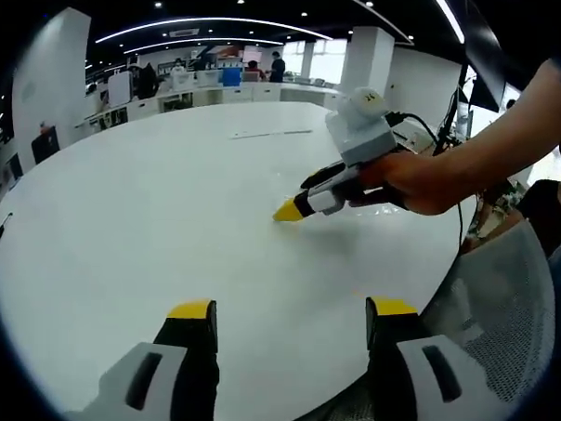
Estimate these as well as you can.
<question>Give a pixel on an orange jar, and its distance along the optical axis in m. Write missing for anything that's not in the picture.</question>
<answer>missing</answer>
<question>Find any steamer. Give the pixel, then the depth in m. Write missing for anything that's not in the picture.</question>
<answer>missing</answer>
<question>Which is nearest the camera out of the spot at x=143, y=277 and the spot at x=317, y=367?</question>
<answer>The closer one is the spot at x=317, y=367.</answer>
<question>Give a pixel on any table, and its distance along the optical axis in m. Write missing for anything that's not in the picture.</question>
<answer>x=154, y=191, 0.31 m</answer>
